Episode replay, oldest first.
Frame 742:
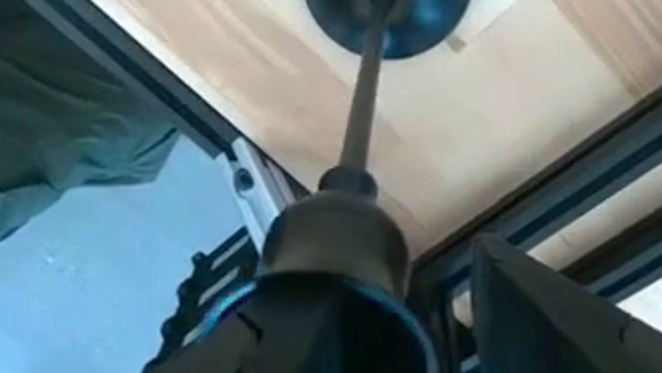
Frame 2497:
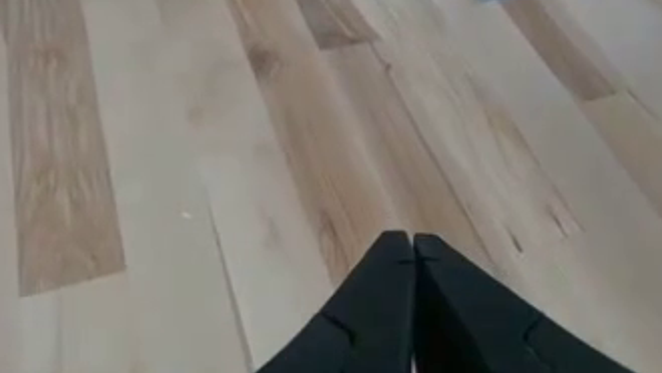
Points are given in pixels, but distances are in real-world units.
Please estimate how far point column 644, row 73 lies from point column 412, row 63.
14.5 cm.
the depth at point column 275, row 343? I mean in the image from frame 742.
6.8 cm.
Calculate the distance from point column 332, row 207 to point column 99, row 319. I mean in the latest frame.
11.7 cm.
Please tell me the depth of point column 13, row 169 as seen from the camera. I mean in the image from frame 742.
70.7 cm.
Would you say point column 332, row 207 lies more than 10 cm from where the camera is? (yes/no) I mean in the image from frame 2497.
Yes.
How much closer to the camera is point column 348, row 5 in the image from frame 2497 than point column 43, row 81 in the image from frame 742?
27.4 cm.
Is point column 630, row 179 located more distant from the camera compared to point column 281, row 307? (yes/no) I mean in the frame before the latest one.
Yes.
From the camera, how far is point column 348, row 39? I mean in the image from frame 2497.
39.6 cm.
